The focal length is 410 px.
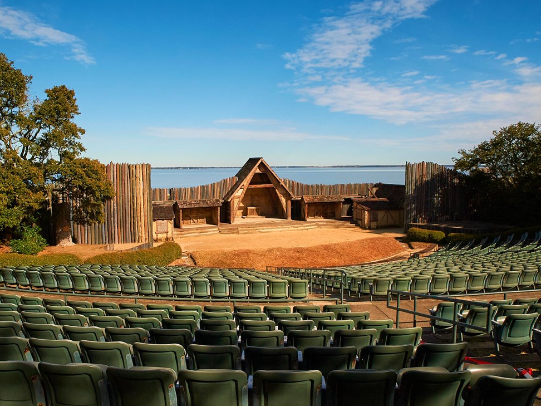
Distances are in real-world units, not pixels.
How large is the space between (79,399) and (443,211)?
37.0m

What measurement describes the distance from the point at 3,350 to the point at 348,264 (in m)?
22.0

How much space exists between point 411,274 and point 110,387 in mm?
10095

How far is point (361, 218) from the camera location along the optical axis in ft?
124

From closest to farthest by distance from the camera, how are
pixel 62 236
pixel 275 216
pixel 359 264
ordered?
1. pixel 359 264
2. pixel 62 236
3. pixel 275 216

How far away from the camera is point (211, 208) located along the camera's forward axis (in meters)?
38.2

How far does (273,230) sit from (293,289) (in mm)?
24158

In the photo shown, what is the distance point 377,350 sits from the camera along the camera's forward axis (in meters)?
4.57

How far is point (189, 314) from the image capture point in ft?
25.2

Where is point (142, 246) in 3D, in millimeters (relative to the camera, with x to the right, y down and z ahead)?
(-8304, 2833, 27402)

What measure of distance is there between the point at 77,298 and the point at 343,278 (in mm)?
8215

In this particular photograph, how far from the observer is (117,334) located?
5734 millimetres

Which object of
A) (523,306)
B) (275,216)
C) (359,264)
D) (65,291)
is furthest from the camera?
(275,216)

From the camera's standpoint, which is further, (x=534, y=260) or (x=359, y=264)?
(x=359, y=264)

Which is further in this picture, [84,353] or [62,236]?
[62,236]

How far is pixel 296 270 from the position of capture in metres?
20.0

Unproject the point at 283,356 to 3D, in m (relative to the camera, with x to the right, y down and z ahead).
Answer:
(0.15, 1.68, 4.53)

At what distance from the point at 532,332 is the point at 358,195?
37.2 meters

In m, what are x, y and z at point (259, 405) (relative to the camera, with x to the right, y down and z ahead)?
(-0.09, 1.84, 3.78)

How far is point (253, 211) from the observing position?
4207 centimetres

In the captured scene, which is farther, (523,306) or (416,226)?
(416,226)

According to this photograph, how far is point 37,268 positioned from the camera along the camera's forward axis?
15204 millimetres

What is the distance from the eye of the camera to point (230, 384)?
3765 millimetres
